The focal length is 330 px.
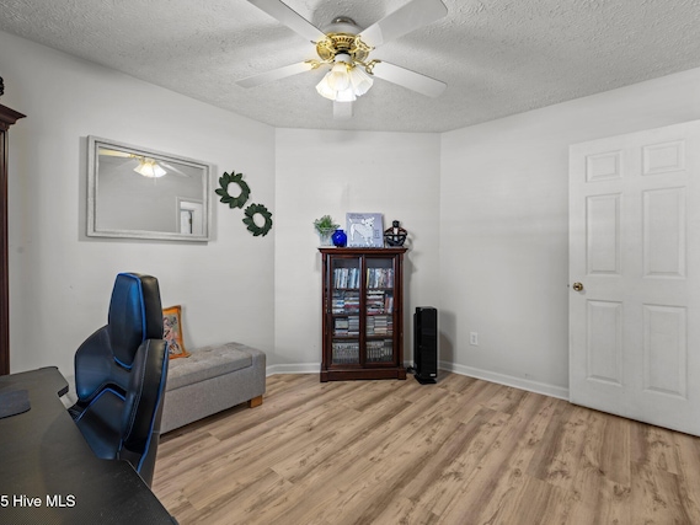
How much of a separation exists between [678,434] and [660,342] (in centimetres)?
59

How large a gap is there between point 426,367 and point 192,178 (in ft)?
8.60

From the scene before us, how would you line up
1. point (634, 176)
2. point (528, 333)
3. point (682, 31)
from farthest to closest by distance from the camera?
point (528, 333) > point (634, 176) > point (682, 31)

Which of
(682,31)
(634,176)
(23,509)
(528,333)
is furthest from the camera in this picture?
(528,333)

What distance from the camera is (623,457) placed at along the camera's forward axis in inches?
74.5

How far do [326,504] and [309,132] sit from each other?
3087 millimetres

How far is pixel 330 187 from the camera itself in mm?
3397

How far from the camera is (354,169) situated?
3.42 metres

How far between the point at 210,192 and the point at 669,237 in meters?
3.45

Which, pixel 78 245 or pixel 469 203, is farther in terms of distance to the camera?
pixel 469 203

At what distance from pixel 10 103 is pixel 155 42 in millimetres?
890

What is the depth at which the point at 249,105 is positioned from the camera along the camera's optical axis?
2878mm

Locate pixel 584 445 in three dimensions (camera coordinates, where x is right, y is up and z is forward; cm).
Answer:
(146, -114, 202)

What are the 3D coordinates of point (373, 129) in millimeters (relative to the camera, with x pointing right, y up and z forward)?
(244, 1367, 3387)

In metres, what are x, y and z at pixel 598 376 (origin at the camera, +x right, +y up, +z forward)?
(1.88, -0.86, 2.45)

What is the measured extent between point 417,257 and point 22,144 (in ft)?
10.2

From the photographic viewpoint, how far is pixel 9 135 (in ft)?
6.37

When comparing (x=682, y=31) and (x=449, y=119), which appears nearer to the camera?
(x=682, y=31)

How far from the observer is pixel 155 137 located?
8.41 feet

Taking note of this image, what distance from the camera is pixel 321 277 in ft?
10.7

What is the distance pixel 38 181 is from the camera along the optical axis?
2049 mm

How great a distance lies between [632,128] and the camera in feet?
8.01
